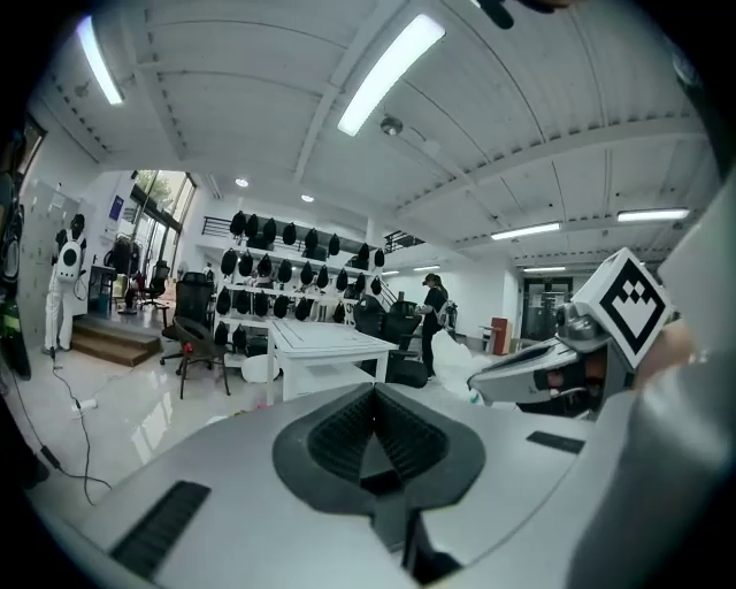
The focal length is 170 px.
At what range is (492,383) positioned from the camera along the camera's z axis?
13.1cm

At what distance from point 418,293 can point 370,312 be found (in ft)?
14.615

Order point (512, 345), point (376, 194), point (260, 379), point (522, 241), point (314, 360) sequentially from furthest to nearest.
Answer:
point (512, 345) > point (522, 241) > point (376, 194) > point (260, 379) > point (314, 360)

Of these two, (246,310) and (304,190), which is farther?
(304,190)

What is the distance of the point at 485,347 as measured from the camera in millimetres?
3997

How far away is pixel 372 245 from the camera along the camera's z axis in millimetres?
2345

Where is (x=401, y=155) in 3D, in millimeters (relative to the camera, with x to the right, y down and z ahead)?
(377, -1721, 1771)

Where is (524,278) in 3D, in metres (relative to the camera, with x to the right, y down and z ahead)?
(5.129, -0.580, 4.675)

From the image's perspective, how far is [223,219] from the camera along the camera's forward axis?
18.372 ft

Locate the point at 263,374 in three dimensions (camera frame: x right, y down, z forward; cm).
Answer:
(-113.1, 82.7, 157.6)

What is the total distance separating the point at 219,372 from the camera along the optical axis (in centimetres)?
146.1

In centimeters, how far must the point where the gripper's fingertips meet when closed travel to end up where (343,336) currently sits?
95.8

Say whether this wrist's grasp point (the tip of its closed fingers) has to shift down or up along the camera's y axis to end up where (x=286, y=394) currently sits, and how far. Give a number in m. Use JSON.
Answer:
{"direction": "down", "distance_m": 0.343}

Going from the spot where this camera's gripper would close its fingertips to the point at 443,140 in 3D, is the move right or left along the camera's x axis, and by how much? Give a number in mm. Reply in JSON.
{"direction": "right", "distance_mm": 774}

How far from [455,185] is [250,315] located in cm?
304.4

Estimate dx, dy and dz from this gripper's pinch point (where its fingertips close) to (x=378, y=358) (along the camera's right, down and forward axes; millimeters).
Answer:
(35, 288, 812)

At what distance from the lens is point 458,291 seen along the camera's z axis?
4.753 m

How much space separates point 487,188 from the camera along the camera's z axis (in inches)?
77.62

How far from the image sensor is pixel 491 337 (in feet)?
12.578

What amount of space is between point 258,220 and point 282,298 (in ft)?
2.951

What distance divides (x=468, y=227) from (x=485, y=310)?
2.296m

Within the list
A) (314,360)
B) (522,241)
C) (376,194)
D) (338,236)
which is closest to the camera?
(314,360)

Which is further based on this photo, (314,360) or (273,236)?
(273,236)

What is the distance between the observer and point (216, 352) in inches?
47.96

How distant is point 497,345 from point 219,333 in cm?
533.5

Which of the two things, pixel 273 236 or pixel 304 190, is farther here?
pixel 304 190

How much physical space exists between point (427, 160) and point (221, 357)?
3087mm
